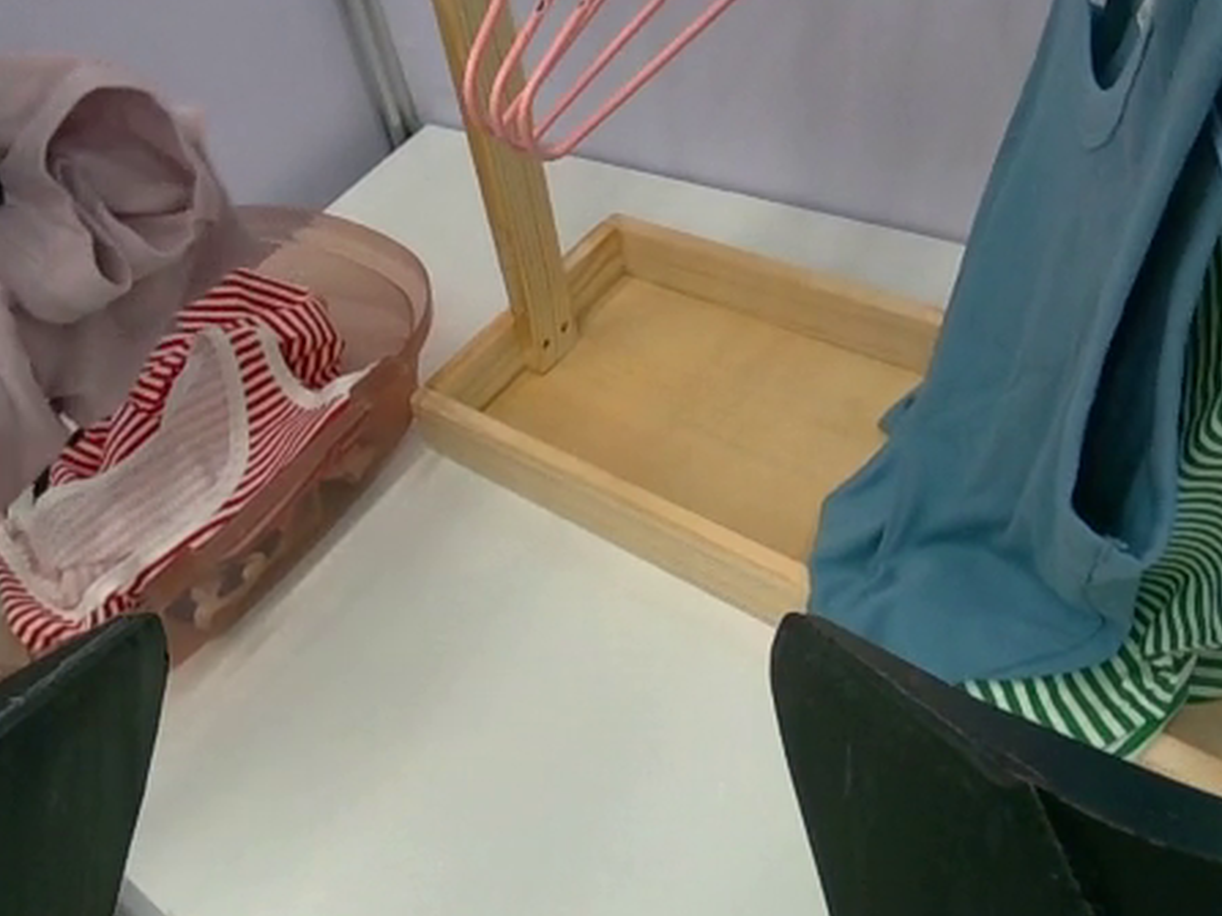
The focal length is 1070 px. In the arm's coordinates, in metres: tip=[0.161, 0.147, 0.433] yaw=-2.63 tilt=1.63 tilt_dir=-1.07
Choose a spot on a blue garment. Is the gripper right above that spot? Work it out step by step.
Blue garment: at (988, 548)
Spot straight below the gripper: below the picture
Offset right in the picture ≈ 0.175 m
Offset up in the picture ≈ 0.249 m
Picture right, in the arm's axes = (cos(yaw), sin(yaw)) = (cos(-2.63), sin(-2.63)) = (-0.872, -0.490)
Picture up, in the arm's axes = (-sin(yaw), cos(yaw)) = (0.490, -0.872)
Move = offset right × picture right + offset up × picture up = 0.175 × (-0.872, -0.490) + 0.249 × (0.490, -0.872) = (-0.031, -0.303) m
New position = tip + move = (0.161, 0.147) + (-0.031, -0.303) = (0.130, -0.156) m
Distance to move = √((-0.031)² + (-0.303)²) = 0.305 m
Lined up (within 0.02 m)? 0.305 ≥ 0.02, so no
